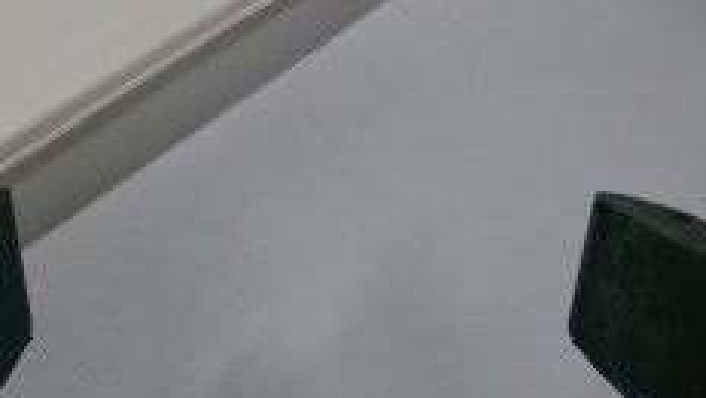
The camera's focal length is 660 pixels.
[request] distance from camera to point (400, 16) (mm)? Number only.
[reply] 218
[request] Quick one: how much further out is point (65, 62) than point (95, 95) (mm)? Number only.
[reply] 36
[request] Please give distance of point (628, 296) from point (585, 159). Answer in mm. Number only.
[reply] 103
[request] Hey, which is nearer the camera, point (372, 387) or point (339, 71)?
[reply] point (372, 387)
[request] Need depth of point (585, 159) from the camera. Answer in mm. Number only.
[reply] 191
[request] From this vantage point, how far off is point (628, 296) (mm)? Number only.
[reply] 94
